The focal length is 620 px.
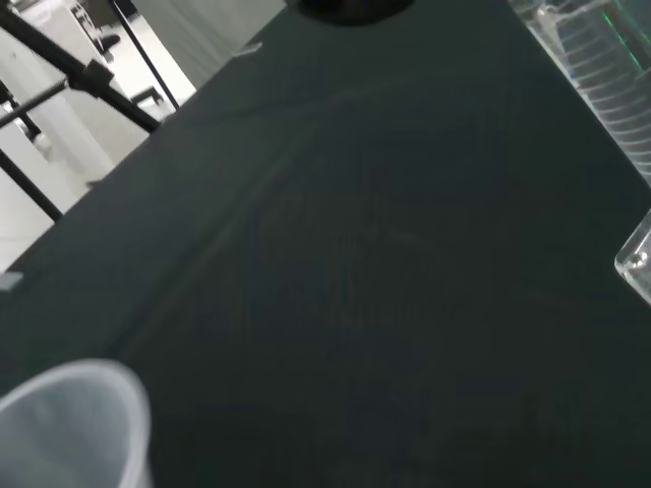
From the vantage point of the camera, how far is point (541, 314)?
27.8 centimetres

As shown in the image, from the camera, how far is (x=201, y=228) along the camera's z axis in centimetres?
47.4

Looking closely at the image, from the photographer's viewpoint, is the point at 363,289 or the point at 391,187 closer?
the point at 363,289

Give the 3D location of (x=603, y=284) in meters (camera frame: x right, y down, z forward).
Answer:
(0.121, 0.017, 0.277)

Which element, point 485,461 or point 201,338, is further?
point 201,338

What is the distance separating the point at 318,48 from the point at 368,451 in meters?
0.524

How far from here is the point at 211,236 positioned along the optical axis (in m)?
0.458

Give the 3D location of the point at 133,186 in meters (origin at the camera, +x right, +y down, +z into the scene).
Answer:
(-0.186, -0.056, 0.596)

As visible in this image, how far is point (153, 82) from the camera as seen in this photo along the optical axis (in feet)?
8.540

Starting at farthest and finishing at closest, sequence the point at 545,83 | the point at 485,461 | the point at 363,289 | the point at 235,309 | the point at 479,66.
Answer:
the point at 479,66 > the point at 545,83 > the point at 235,309 > the point at 363,289 > the point at 485,461

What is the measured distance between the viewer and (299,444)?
10.86 inches

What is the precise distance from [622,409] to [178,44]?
1287 millimetres

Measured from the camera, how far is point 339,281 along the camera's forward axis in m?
0.354

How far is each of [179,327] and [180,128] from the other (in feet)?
1.119

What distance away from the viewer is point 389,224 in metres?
0.377

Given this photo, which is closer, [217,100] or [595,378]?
[595,378]

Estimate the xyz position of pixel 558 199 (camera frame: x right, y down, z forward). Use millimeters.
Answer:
(122, -24, 331)

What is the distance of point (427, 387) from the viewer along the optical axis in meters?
0.272

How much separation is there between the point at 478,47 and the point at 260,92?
23.9 cm

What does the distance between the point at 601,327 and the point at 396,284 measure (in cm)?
10.7

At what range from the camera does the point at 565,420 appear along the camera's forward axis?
0.770ft

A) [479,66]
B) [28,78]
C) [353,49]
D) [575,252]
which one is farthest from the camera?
[28,78]

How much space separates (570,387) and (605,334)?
0.029 metres
